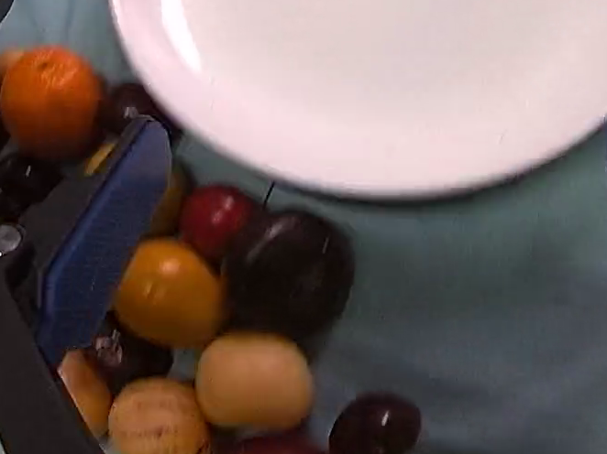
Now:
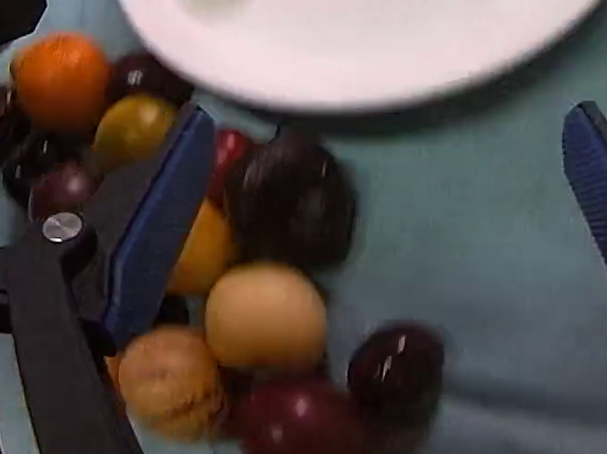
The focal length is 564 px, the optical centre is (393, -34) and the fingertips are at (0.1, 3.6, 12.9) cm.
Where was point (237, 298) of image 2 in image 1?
[229, 363]
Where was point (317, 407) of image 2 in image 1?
out of view
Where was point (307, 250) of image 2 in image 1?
[300, 322]
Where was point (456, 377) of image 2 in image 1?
[428, 443]
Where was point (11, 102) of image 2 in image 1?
out of view
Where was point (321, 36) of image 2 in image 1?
[328, 92]
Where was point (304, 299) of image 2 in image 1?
[294, 368]
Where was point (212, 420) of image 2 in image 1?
out of view
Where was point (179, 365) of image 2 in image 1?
[173, 423]
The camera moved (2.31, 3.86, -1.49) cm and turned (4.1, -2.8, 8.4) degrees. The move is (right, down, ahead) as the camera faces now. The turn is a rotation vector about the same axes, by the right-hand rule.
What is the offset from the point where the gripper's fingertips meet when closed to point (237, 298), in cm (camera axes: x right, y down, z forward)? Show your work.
Same point in image 1: (229, 363)
Lens distortion: too large to triangulate
Estimated depth ≈ 14.1 cm
Right of the camera ≈ -4.6 cm
Down from the camera ≈ 9.8 cm
From the fingertips = (right, down, depth) - fingertips = (-4.6, 9.8, 14.1) - (0.1, 3.6, 12.9) = (-4.7, 6.2, 1.2) cm
Would the fingertips close on that exact spot? no
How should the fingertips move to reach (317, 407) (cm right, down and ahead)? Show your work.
Same point in image 1: out of view, so can't triangulate
Estimated depth ≈ 11.8 cm
Right of the camera ≈ -2.1 cm
Down from the camera ≈ 12.1 cm
From the fingertips = (right, down, depth) - fingertips = (-2.1, 12.1, 11.8) - (0.1, 3.6, 12.9) = (-2.2, 8.5, -1.1) cm
Would the fingertips close on that exact spot? no
